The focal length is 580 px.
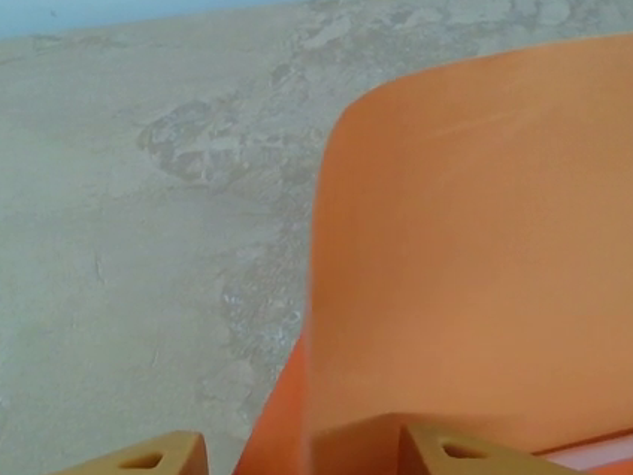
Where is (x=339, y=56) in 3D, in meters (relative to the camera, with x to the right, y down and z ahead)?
(0.017, -0.132, 0.426)

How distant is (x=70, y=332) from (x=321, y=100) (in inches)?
8.55

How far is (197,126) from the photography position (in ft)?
1.24

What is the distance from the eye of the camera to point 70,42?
44.0 cm

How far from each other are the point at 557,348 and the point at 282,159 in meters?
0.28

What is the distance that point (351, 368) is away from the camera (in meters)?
0.09

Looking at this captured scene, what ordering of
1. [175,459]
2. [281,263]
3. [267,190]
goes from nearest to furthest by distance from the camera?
[175,459] < [281,263] < [267,190]

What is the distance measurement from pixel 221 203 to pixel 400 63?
0.18 metres

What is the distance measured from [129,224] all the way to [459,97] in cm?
27.4

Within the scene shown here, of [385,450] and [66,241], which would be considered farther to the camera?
[66,241]

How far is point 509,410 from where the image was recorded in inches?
3.75

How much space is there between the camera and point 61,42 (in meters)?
0.44

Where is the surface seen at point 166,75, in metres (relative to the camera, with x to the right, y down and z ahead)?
(-0.108, -0.116, 0.413)

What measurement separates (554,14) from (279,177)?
27.4 centimetres

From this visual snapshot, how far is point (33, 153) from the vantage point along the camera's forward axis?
362 mm

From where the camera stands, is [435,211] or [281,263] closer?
[435,211]

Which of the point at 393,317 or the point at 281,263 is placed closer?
the point at 393,317

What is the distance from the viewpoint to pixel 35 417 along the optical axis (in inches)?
9.97

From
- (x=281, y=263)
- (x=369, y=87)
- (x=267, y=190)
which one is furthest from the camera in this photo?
(x=369, y=87)

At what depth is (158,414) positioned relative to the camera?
10.03 inches

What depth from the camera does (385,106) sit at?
81mm

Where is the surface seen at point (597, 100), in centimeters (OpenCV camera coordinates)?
(3.9, -1.9, 8.2)

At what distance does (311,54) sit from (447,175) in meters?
0.37
